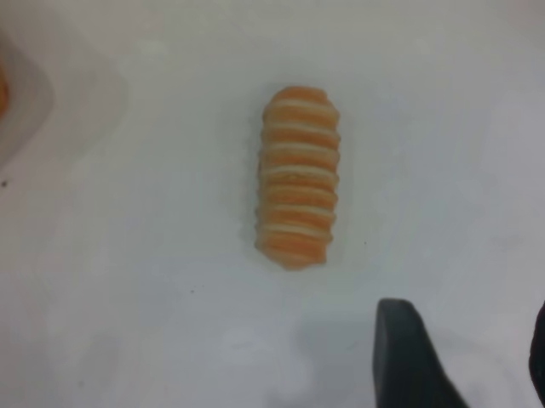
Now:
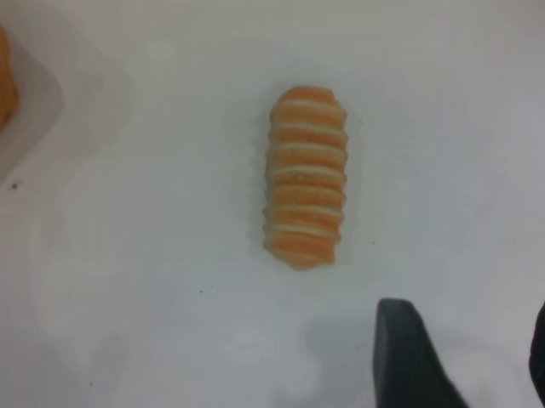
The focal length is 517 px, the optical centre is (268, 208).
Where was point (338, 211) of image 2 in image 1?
[330, 211]
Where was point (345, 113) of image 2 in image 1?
[338, 113]
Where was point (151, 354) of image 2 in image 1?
[141, 355]
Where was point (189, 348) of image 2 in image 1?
[180, 348]
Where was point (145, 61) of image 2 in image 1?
[137, 60]
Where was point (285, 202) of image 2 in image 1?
[277, 202]
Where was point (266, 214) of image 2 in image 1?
[259, 214]
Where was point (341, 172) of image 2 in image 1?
[333, 172]
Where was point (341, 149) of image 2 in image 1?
[334, 149]
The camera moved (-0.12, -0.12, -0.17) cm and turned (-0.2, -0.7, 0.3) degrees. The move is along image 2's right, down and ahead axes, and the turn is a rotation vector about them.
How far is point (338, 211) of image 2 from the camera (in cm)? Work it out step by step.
Match in image 1: (330, 211)
Lens distortion: small
With the camera's turn undone = (330, 211) rotated by (0.2, 0.7, -0.3) degrees = (336, 209)
Parallax in x = 336 − 338 = -2 px, too small to triangulate
Depth ≈ 39.4 cm
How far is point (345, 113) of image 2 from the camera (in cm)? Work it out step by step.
Match in image 1: (338, 113)
Lens distortion: small
With the camera's turn undone = (338, 113) rotated by (0.2, 0.7, -0.3) degrees = (344, 111)
Parallax in y = 111 − 113 = -2 px, too small to triangulate
Depth ≈ 42.6 cm
